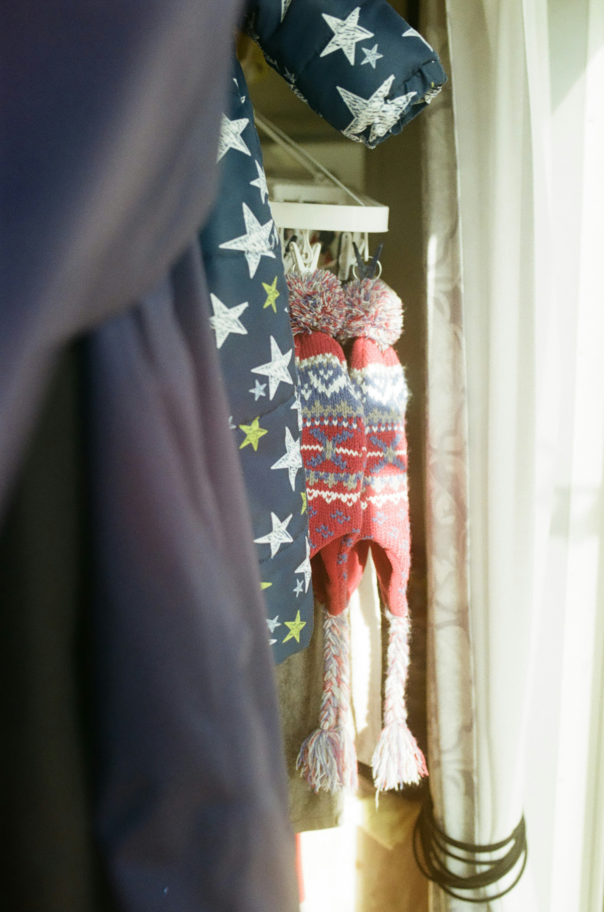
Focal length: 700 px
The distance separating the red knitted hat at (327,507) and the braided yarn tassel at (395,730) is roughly 24.9 centimeters.
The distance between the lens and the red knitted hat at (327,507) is 62.3 centimeters.
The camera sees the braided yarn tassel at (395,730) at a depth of 69.6 centimeters.
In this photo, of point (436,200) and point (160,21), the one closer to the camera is point (160,21).
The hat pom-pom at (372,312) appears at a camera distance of 65.2 centimeters.
